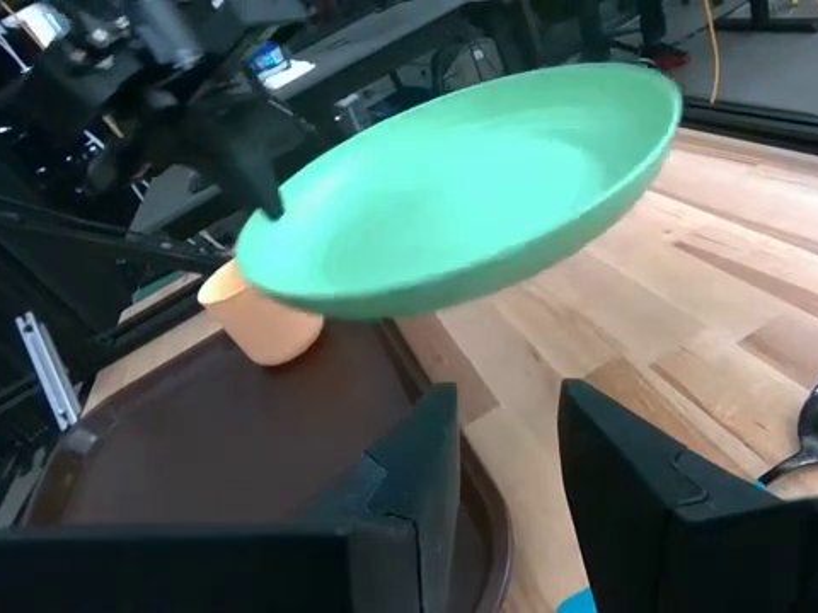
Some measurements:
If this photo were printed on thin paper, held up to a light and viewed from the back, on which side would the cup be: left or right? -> right
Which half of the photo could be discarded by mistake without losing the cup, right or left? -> right
